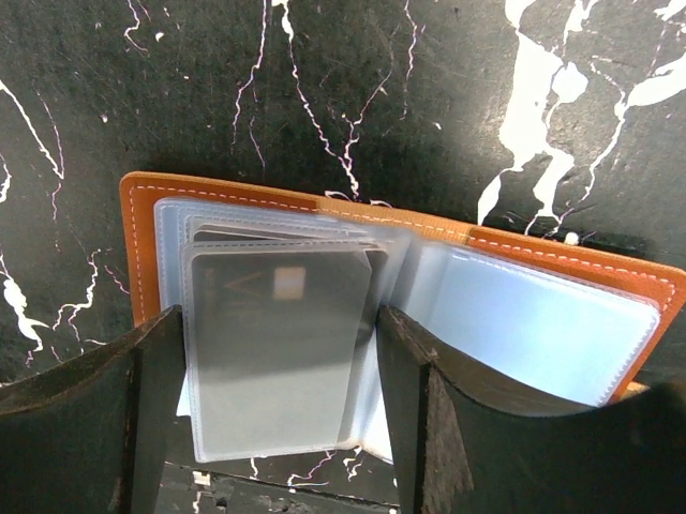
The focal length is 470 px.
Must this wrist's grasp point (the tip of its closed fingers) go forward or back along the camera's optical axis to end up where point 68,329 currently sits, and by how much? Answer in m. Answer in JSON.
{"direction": "forward", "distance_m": 0.024}

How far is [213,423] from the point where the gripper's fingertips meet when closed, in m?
0.044

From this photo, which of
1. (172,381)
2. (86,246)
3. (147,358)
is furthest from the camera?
(86,246)

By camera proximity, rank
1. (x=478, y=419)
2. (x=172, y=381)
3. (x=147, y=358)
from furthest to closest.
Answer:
1. (x=172, y=381)
2. (x=147, y=358)
3. (x=478, y=419)

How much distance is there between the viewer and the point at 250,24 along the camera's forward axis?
0.366ft

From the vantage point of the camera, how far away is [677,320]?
0.483 ft

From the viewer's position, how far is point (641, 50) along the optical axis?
0.110m

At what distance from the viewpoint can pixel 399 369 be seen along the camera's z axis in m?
0.114

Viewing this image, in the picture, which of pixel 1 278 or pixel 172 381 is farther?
pixel 1 278

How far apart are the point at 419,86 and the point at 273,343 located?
8.2 centimetres

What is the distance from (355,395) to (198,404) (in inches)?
2.04

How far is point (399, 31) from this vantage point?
111 millimetres

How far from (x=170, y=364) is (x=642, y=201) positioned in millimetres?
134

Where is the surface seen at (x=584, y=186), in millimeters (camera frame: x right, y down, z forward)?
(63, -18, 127)

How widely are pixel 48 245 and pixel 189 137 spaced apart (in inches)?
2.72

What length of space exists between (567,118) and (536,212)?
2.6 cm

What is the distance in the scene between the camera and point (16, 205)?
0.144 meters

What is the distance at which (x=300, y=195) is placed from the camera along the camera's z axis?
13.3cm

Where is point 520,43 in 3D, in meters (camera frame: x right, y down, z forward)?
(0.041, -0.049, 0.110)

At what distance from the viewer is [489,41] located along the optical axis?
0.111 meters

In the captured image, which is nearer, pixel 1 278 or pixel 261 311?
pixel 261 311

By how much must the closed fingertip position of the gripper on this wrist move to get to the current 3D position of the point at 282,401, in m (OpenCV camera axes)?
(0.000, 0.028, 0.003)

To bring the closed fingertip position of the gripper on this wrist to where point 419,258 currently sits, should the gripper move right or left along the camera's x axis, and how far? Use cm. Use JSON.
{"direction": "right", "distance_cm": 4.1}

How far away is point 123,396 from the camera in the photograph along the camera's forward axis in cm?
9.0

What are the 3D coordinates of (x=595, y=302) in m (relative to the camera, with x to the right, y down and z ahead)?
(0.063, 0.011, 0.121)

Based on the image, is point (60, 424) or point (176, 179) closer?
point (60, 424)

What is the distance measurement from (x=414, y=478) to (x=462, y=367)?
0.093 ft
